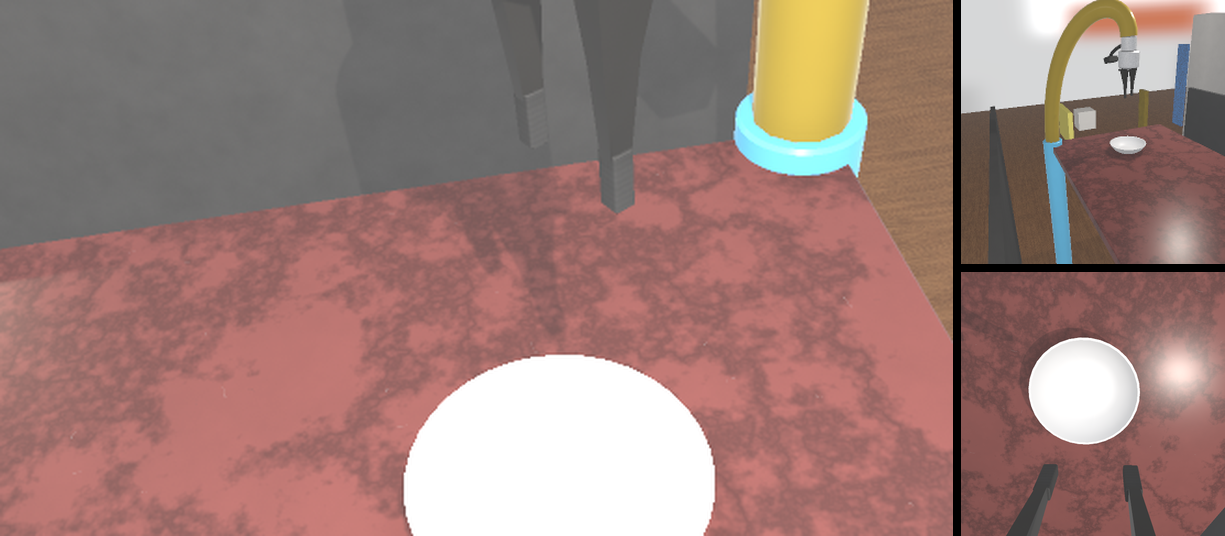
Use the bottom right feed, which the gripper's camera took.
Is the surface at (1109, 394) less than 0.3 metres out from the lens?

No

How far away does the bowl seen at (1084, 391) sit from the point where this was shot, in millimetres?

375

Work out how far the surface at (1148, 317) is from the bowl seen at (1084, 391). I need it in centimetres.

13.9

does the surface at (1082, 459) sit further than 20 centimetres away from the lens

Yes

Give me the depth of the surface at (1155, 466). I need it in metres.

0.418

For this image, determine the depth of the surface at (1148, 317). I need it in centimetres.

34.1

